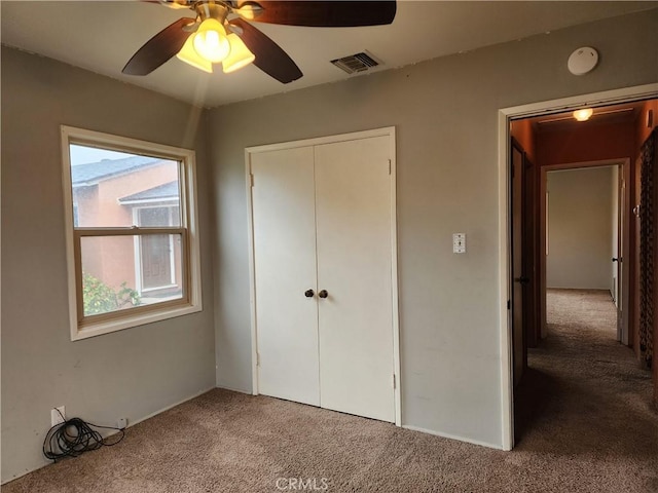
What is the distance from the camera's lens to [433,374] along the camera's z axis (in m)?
2.75

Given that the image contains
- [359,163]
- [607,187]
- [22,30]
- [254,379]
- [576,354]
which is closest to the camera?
[22,30]

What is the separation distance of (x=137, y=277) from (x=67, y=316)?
1.96 ft

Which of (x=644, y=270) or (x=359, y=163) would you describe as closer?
(x=359, y=163)

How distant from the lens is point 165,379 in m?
3.21

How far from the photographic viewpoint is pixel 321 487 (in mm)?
2209

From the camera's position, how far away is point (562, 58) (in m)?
2.30

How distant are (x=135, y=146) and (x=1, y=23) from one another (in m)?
1.04

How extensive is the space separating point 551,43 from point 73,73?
2882 mm

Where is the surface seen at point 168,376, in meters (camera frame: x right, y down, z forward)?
(-1.25, 1.01, 3.24)

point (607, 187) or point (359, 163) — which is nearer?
point (359, 163)

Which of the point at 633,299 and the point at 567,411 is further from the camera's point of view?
the point at 633,299

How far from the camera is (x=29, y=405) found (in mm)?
2416

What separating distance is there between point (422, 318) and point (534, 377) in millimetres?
1755

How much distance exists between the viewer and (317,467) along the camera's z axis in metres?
2.38

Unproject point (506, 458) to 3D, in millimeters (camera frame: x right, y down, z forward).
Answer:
(1040, 1245, 2438)

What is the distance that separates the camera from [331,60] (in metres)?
2.62

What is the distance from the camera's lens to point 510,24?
7.29 feet

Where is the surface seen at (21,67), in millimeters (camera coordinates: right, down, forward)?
(-1763, -1027, 2379)

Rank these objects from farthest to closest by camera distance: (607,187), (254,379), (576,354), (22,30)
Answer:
1. (607,187)
2. (576,354)
3. (254,379)
4. (22,30)

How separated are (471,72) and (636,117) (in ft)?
9.92

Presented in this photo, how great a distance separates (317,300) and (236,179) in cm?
123

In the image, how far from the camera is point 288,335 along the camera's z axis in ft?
11.0
